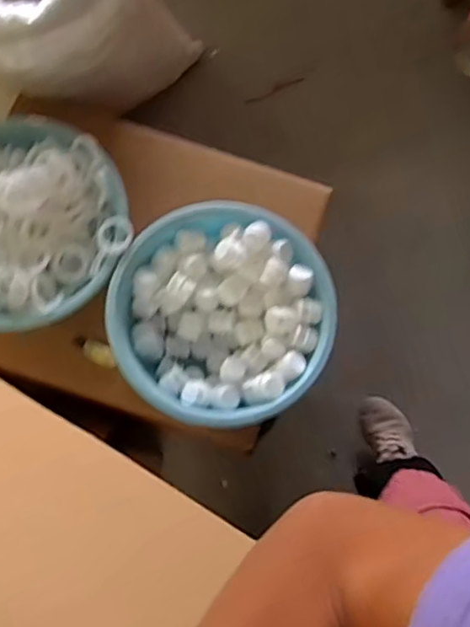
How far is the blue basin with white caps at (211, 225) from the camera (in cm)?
103.9
